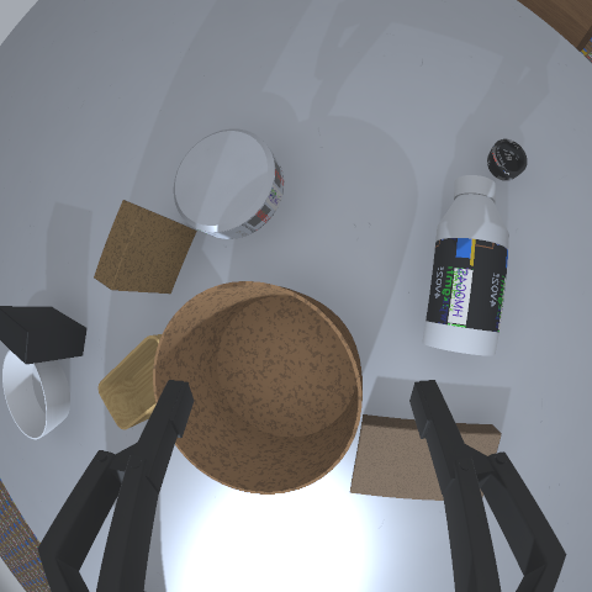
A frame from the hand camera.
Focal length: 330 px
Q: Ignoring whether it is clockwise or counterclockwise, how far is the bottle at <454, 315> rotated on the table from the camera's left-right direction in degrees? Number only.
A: 81
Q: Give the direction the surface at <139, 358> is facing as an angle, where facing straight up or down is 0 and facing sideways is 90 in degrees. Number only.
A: 89
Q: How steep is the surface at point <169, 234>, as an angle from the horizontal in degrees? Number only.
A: 90
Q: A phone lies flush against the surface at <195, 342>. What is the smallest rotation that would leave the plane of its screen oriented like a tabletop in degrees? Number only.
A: 88
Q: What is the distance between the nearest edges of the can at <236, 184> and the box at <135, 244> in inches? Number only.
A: 0.2
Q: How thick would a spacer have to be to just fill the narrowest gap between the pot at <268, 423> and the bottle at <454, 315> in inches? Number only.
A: 1.7
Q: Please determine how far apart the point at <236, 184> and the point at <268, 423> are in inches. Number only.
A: 7.2
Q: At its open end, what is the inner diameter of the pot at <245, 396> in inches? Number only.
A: 4.6
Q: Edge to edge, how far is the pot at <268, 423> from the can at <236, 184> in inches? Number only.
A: 1.9
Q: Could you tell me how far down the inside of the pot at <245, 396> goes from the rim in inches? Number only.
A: 3.1
